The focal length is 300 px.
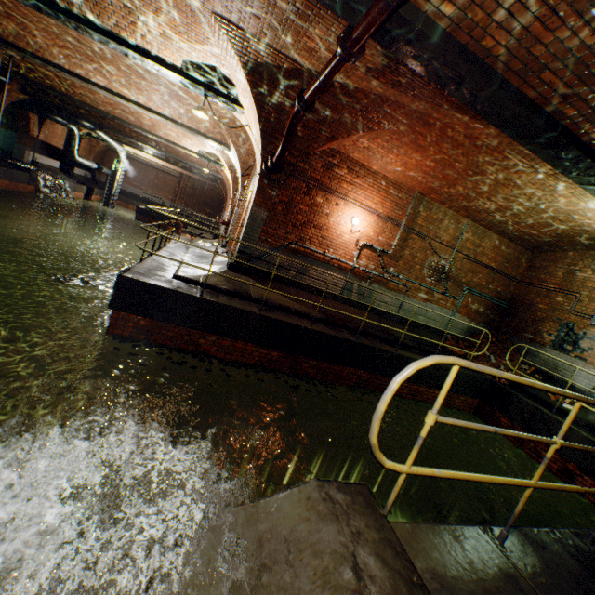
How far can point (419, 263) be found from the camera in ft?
32.3

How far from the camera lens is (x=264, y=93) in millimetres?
6320

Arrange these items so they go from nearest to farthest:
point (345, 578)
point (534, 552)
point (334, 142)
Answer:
point (345, 578), point (534, 552), point (334, 142)

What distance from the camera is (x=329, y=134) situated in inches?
275

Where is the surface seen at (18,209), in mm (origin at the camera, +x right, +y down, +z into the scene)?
(-17490, -5500, 18625)

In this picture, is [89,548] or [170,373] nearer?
[89,548]

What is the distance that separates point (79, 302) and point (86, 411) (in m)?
12.7

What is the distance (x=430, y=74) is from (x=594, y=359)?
9.51m

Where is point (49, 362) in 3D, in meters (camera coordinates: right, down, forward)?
(-8.73, 2.28, 10.48)

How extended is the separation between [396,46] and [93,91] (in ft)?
49.1

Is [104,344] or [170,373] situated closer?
[104,344]

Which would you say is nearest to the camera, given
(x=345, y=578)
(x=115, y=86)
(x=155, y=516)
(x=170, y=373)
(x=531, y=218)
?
(x=345, y=578)

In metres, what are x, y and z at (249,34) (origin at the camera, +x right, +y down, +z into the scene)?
(-0.85, -4.65, 5.27)

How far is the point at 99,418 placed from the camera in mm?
6086

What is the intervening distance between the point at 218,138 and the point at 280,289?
24.3ft

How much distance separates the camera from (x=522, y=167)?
5988mm

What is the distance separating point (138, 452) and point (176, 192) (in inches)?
1110

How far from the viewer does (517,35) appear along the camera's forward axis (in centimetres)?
320

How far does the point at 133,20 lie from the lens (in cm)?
589

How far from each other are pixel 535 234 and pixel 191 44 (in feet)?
35.8

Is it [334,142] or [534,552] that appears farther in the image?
[334,142]

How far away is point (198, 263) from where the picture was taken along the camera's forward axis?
873 centimetres

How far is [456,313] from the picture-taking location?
10.8 metres
